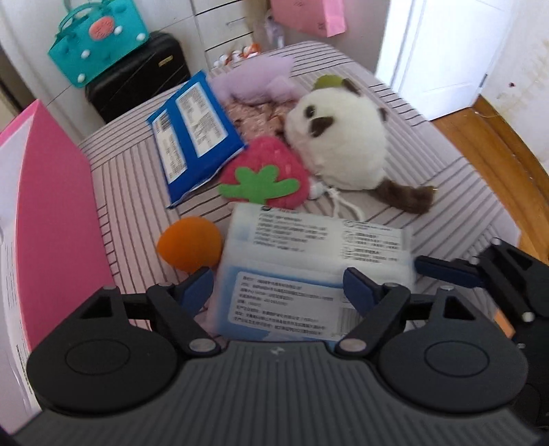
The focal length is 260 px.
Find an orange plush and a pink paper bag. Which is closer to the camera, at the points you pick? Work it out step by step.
Orange plush: at (191, 243), depth ≈ 16.1 cm
Pink paper bag: at (319, 17), depth ≈ 61.9 cm
Comparison: 16.1 < 61.9
Closer to the camera: orange plush
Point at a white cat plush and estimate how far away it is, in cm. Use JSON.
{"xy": [334, 127], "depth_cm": 16.2}
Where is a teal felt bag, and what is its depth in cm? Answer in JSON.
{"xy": [90, 42], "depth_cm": 46.9}
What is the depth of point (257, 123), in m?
0.204
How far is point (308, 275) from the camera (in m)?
0.159
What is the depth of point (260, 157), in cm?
17.9
